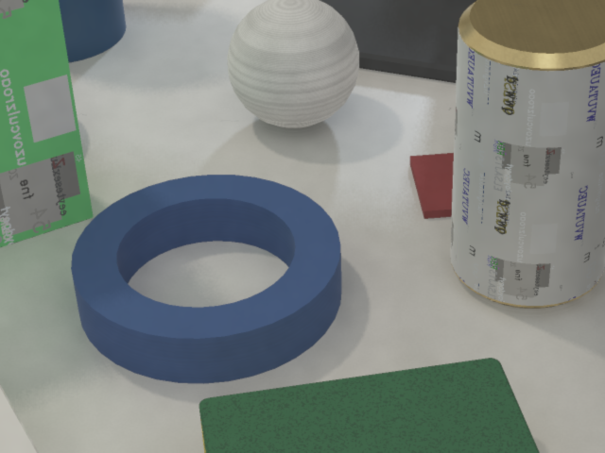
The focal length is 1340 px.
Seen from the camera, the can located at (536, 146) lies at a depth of 0.514 meters.
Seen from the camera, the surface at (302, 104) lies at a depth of 0.654 meters.
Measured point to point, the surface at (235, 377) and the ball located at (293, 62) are 0.177 meters apart.
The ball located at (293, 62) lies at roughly 0.644 meters from the camera.
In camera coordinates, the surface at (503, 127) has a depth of 0.515 meters.
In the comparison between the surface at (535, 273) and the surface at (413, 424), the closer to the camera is the surface at (413, 424).
